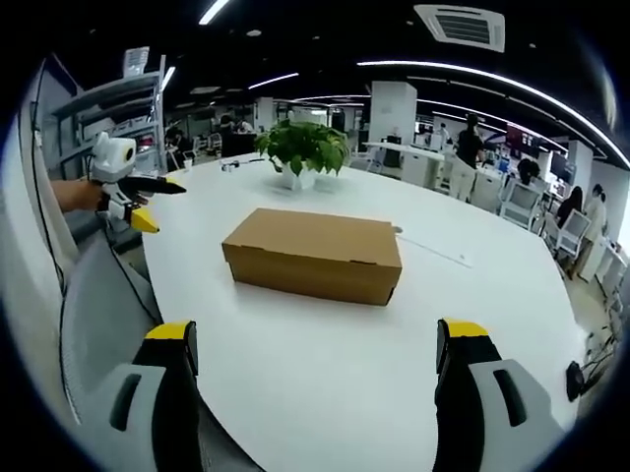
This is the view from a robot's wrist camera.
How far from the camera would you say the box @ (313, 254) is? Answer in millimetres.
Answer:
Approx. 311 millimetres
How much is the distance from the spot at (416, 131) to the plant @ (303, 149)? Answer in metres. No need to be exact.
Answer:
Approx. 5.95 metres
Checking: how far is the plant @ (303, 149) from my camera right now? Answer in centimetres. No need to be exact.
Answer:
Approx. 72 centimetres
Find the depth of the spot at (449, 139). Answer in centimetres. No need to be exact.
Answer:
Approx. 459 centimetres
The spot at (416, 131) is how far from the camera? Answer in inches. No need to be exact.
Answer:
Approx. 200 inches
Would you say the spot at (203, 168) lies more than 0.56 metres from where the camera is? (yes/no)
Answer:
Yes
